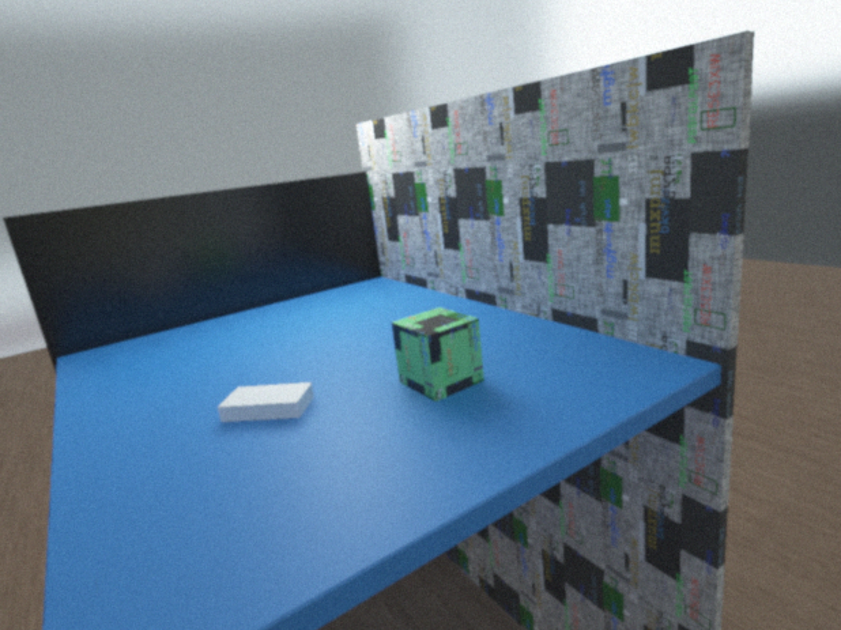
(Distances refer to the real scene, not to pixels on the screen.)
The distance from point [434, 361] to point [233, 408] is 0.279 metres.
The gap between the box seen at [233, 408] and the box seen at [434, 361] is 0.124 metres.
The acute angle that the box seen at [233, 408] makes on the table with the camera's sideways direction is 7°.
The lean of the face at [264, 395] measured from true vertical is 90°.
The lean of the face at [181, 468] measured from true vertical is 90°.
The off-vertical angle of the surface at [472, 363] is 0°.
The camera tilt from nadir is 73°.
